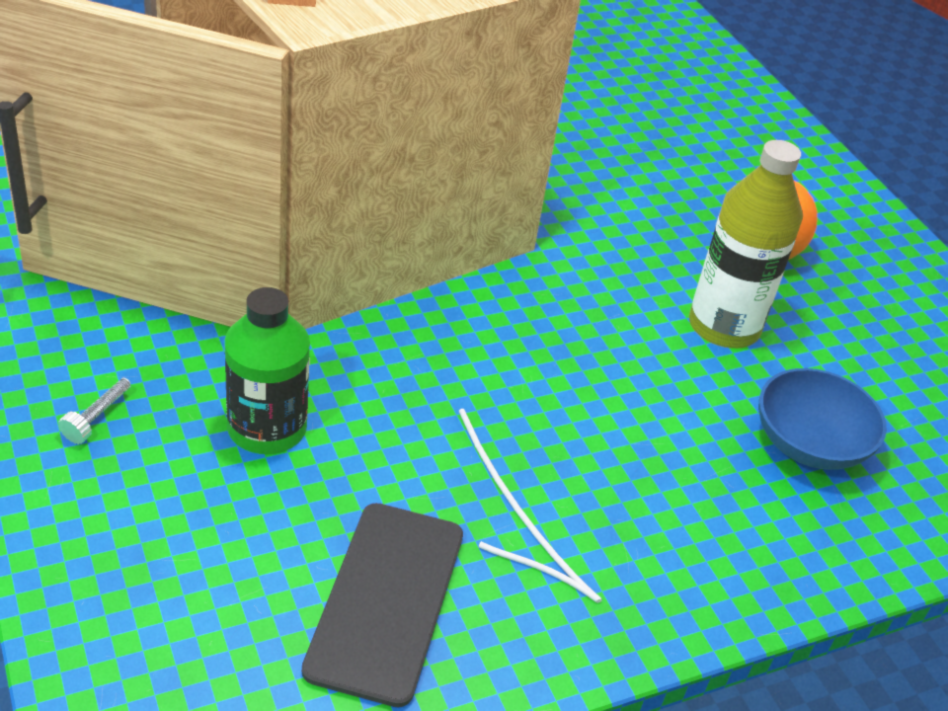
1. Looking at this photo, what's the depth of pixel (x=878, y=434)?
103.9 cm.
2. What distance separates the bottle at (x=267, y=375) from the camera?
92.6 cm.
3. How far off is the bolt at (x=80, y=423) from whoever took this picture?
95.8 cm.
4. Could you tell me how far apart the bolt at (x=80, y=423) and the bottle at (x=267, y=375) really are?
15.3 cm.
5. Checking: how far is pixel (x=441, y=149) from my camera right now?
104.8 cm.
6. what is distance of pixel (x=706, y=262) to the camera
111.2 cm.
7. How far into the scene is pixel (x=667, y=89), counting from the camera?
144.7 cm.
